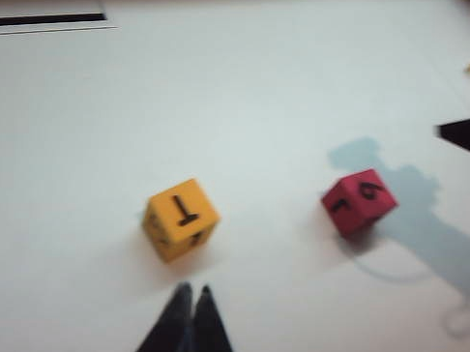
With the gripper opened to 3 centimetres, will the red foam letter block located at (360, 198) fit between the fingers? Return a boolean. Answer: False
